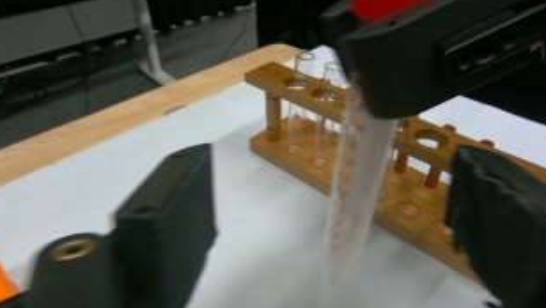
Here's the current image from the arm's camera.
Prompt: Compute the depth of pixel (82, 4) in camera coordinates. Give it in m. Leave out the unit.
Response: 1.548

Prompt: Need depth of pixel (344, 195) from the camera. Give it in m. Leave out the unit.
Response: 0.127

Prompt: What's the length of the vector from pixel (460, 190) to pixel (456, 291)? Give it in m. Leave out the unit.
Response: 0.201

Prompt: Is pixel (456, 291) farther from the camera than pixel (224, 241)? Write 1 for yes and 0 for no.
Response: 0

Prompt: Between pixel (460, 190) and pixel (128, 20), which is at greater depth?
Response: pixel (128, 20)

